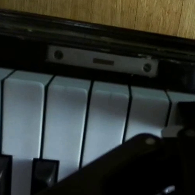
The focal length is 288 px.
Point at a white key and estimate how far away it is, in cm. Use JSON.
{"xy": [184, 97], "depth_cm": 17.9}
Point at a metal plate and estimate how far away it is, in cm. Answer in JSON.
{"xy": [103, 61], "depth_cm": 17.9}
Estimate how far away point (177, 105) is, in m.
0.165
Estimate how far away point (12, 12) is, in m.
0.206
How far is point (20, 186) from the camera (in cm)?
17.8
